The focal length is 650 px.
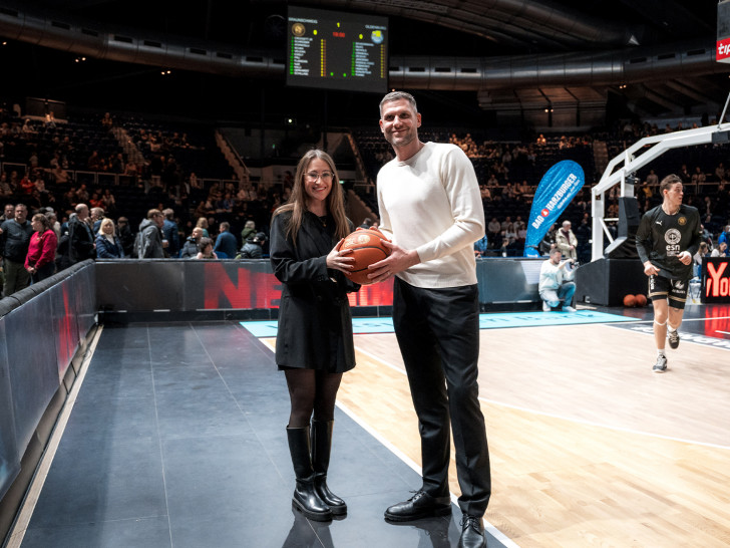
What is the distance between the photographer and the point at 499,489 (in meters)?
3.61

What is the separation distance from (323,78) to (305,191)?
1557 cm

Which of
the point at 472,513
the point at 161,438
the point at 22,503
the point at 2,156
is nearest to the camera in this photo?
the point at 472,513

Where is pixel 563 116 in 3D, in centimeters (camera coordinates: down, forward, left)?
(-759, 3127, -958)

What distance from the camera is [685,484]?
12.0 feet

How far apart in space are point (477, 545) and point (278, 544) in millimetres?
892

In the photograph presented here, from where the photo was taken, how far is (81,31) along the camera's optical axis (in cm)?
1906

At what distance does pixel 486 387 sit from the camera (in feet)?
20.1

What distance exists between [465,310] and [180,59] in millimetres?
20749

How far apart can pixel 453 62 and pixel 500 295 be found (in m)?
14.6

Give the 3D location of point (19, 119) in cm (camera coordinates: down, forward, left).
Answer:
(-496, 2083, 1113)

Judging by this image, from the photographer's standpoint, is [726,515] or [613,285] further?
[613,285]

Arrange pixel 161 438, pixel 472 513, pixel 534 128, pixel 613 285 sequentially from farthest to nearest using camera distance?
pixel 534 128
pixel 613 285
pixel 161 438
pixel 472 513

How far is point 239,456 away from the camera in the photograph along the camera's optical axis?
13.7ft

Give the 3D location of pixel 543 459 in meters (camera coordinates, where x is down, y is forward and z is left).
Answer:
(1.18, 4.13, -1.14)

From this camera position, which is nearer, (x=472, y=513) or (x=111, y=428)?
(x=472, y=513)

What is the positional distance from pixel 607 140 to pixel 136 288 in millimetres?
23824

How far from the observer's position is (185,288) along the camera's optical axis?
34.3 feet

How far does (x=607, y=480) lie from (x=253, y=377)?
376cm

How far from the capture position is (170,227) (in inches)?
461

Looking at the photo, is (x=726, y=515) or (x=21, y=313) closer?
(x=726, y=515)

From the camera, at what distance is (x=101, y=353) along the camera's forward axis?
773cm

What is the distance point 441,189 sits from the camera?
2.96 m
